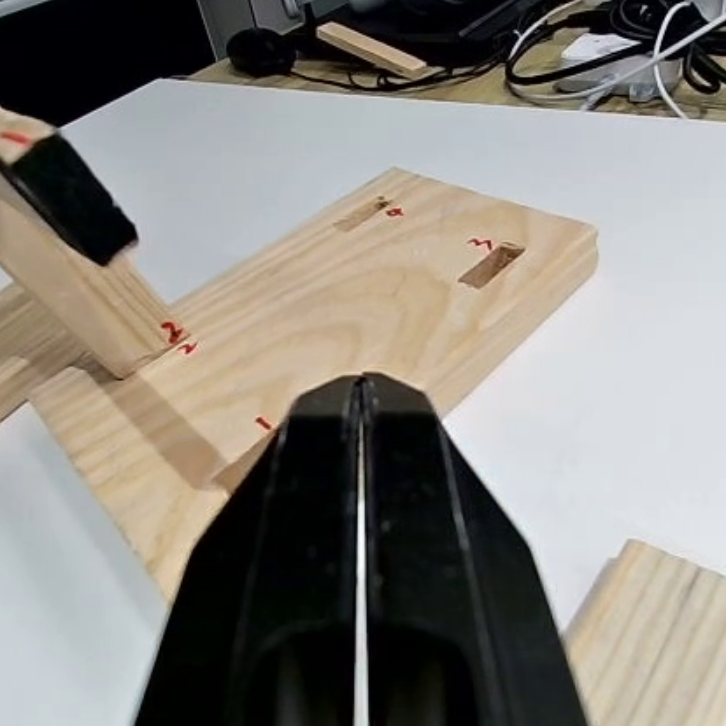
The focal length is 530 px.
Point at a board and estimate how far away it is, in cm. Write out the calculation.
Position in the image: (418, 279)
Edges: (97, 496), (527, 209)
Size in pixels = sqrt((527 - 97)^2 + (496 - 209)^2) = 517 px
Physical size: about 22.4 cm
Depth = focal length * physical size / size in pixels = 530 * 22.4 / 517 = 23.0 cm
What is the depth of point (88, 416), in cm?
21.6
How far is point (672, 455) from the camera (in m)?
0.183
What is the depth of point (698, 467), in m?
0.179
